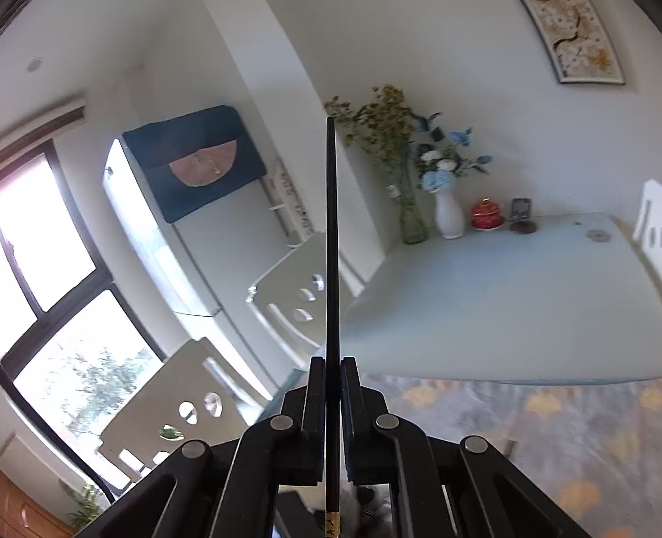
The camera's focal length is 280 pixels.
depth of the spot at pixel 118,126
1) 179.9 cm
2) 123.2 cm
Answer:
2) 123.2 cm
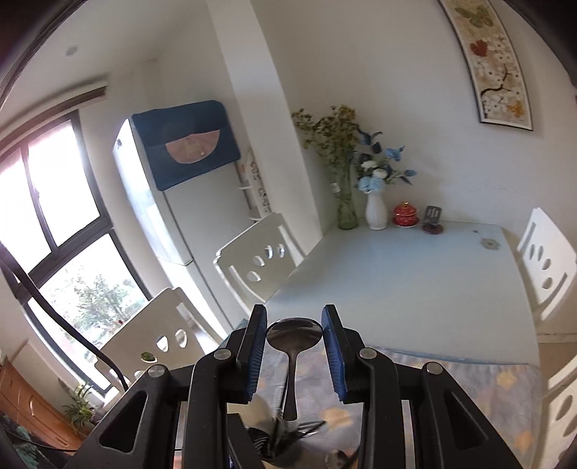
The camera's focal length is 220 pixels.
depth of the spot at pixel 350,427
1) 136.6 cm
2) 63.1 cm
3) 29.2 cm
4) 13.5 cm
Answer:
3) 29.2 cm
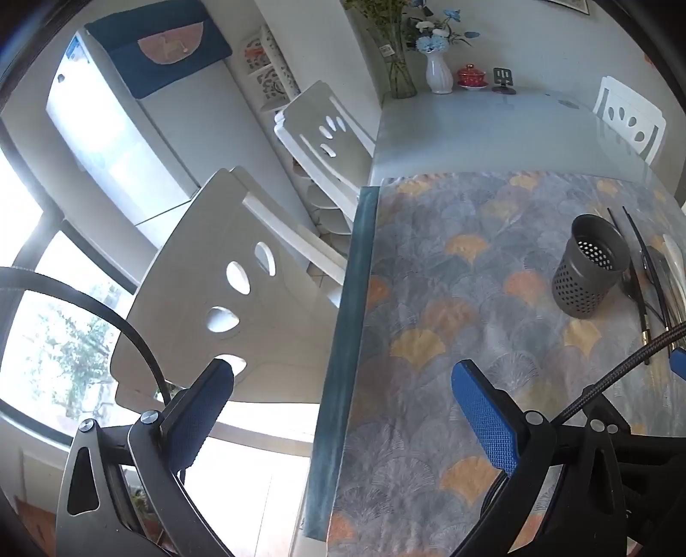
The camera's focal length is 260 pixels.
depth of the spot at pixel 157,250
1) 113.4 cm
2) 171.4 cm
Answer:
1) 113.4 cm
